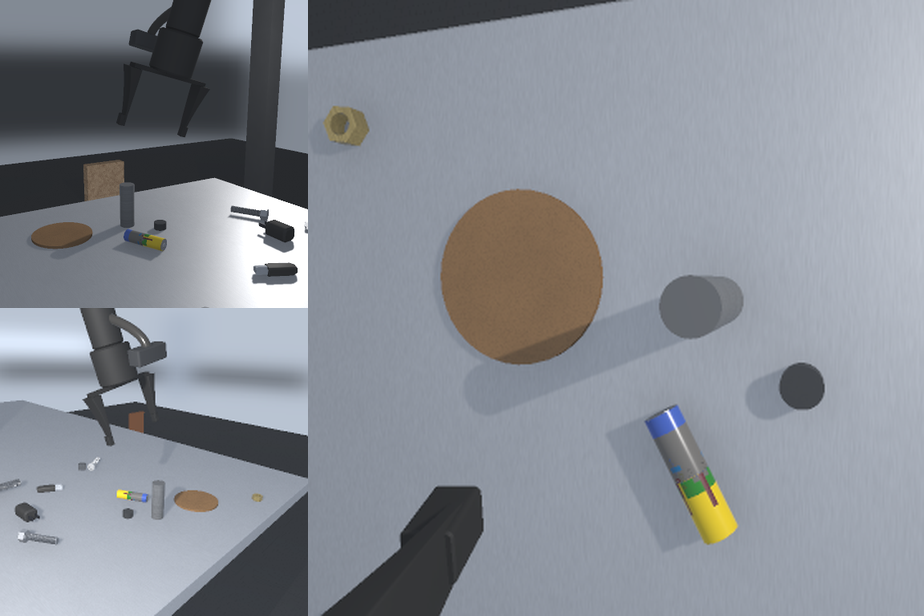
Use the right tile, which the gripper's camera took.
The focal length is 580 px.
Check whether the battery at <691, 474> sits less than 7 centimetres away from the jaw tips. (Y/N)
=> N
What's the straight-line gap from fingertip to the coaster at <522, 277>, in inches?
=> My estimate: 8.3 inches.
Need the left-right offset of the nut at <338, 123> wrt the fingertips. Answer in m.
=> Estimate: 0.201 metres left.
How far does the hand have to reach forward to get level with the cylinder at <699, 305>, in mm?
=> Around 100 millimetres forward.
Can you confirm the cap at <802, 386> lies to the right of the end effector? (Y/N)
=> Y
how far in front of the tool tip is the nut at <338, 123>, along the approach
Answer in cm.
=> The nut at <338, 123> is 23.2 centimetres ahead.
